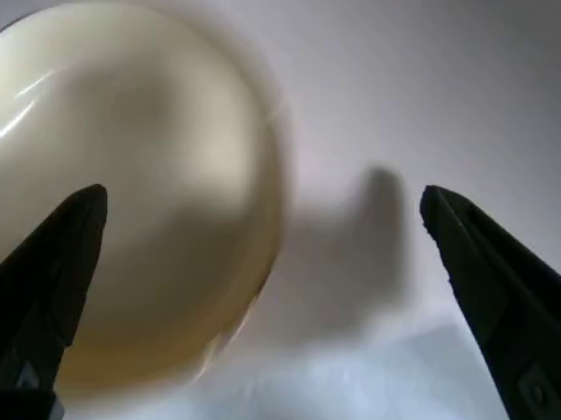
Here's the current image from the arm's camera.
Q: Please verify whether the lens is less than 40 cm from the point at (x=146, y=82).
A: yes
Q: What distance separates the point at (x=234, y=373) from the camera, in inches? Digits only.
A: 5.9
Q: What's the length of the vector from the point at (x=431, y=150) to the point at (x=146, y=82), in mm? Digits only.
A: 113
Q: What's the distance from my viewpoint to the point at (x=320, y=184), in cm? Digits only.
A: 15.7
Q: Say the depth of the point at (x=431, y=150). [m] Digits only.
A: 0.154
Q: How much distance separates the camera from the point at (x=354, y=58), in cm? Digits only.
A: 16.4
